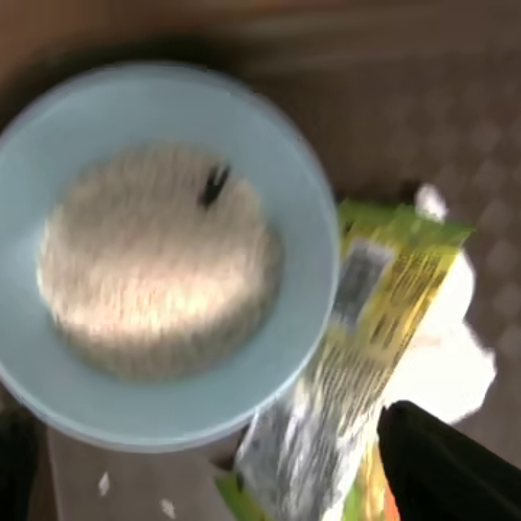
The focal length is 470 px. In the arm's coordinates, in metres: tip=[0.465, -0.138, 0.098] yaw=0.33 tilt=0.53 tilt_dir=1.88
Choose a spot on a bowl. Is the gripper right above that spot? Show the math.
Bowl: at (135, 103)
Spot straight below the gripper: (203, 362)
Offset right in the image ≈ -0.025 m
Offset up in the image ≈ 0.093 m
Image right, in the arm's axes = (cos(yaw), sin(yaw)) = (cos(0.33), sin(0.33)) = (0.946, 0.324)
Image up, in the arm's axes = (-sin(yaw), cos(yaw)) = (-0.324, 0.946)
Move = offset right × image right + offset up × image up = -0.025 × (0.946, 0.324) + 0.093 × (-0.324, 0.946) = (-0.054, 0.080) m
Target = tip + move = (0.465, -0.138) + (-0.054, 0.080) = (0.411, -0.058) m
Distance to move = √((-0.054)² + 0.080²) = 0.097 m
Lined up (within 0.02 m)? 0.097 ≥ 0.02, so no
